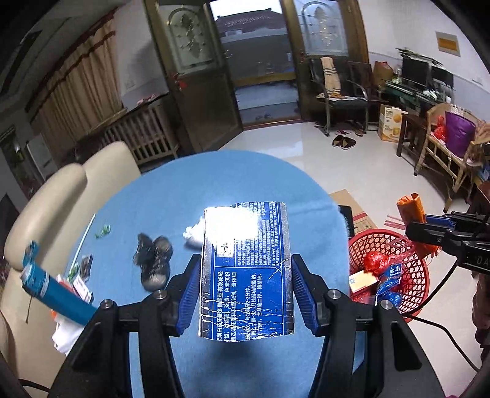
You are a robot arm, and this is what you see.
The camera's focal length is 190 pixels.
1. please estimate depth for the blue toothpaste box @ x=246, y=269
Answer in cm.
11 cm
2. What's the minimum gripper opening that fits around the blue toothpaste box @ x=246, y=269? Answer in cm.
5 cm
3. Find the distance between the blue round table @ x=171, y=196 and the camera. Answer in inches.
22 in
